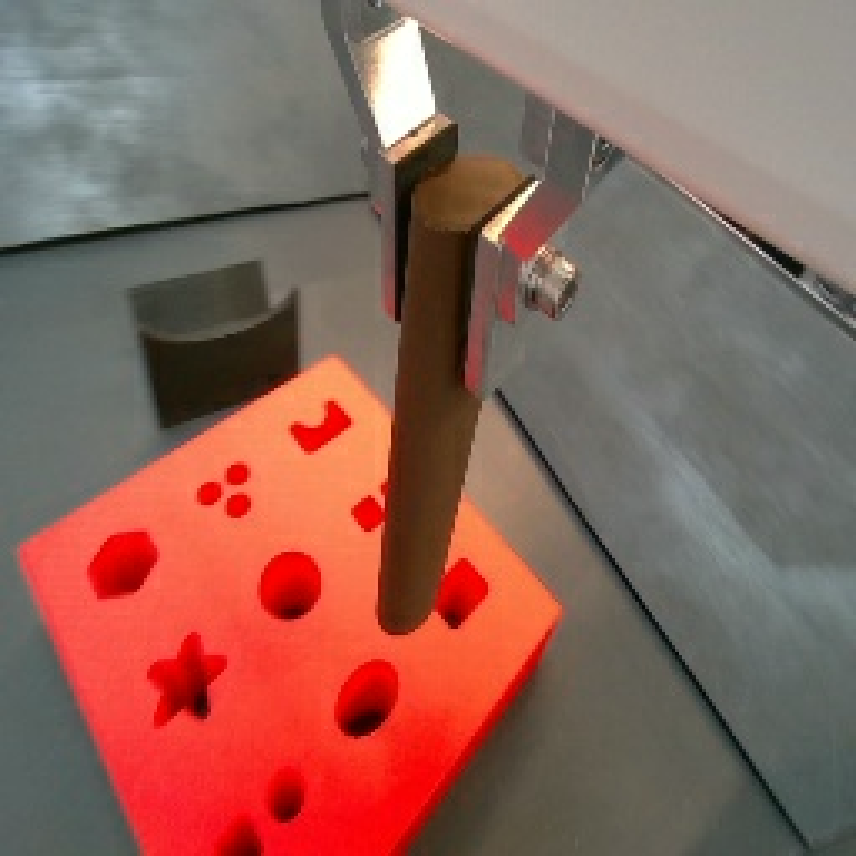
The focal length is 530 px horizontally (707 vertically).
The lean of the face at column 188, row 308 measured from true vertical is 35 degrees.
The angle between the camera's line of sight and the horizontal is 43 degrees.
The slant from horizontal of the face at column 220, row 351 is 89 degrees.
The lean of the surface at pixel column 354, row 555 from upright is 90 degrees.
